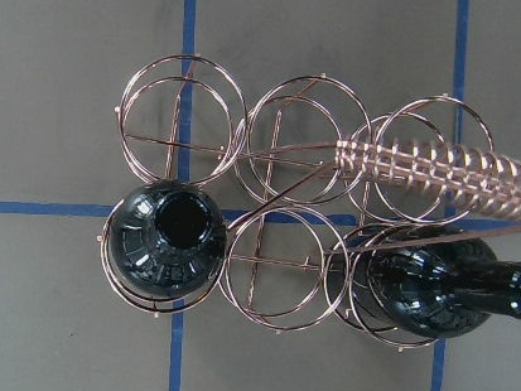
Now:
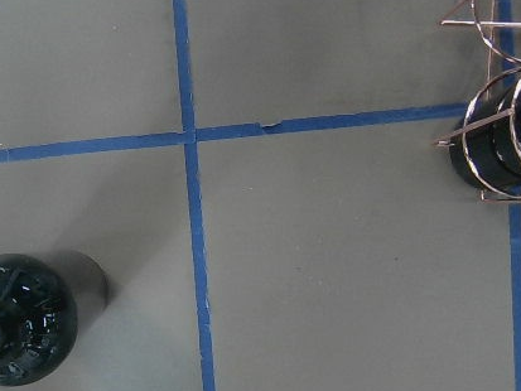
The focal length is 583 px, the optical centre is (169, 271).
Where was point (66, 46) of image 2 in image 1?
out of view
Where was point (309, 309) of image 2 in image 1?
out of view
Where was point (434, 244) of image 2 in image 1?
[106, 325]
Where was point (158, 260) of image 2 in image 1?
out of view
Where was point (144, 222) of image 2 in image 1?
out of view
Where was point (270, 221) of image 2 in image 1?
out of view
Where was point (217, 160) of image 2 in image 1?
out of view
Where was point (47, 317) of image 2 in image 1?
out of view
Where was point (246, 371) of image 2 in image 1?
out of view
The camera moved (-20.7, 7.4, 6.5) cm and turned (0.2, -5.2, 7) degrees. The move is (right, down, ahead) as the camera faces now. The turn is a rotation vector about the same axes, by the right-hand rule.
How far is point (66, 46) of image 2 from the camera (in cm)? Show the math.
Same point in image 1: out of view, so can't triangulate
Depth by eye ≈ 44.8 cm
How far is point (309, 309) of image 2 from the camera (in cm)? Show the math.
Same point in image 1: out of view, so can't triangulate
Depth by eye ≈ 45.8 cm
